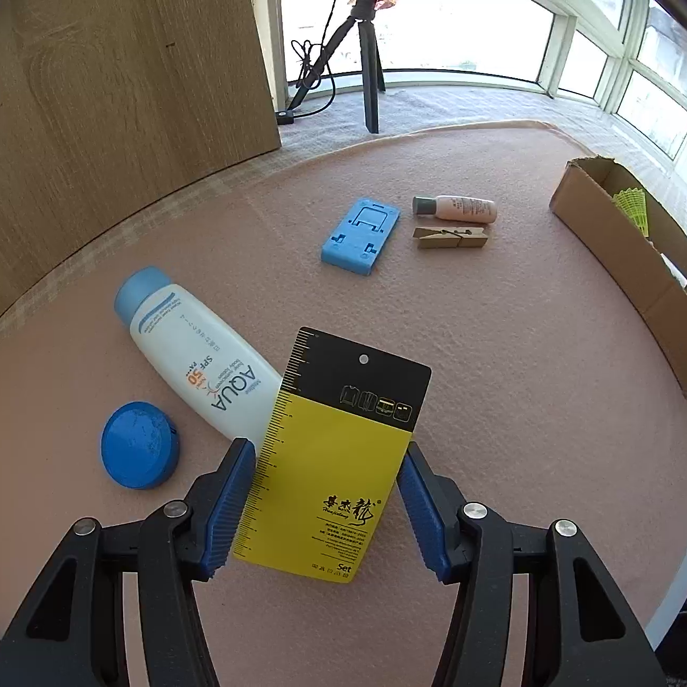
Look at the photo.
(1) How much jaw opening does the yellow-black card near (x=348, y=401) require, in inches? No need to be exact. Answer in JSON.
Solution: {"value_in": 2}
